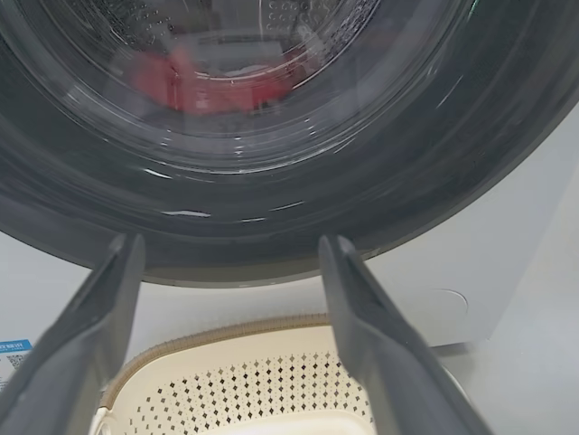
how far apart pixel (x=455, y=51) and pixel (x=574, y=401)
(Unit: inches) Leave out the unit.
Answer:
17.2
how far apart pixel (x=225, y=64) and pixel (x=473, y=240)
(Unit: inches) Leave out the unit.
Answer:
10.6
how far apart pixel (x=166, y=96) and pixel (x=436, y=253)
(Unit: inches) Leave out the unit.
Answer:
10.9
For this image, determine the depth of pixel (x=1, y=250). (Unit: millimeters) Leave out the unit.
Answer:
325
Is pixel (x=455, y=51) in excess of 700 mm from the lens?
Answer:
No
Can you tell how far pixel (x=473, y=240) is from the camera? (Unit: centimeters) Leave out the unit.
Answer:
42.3
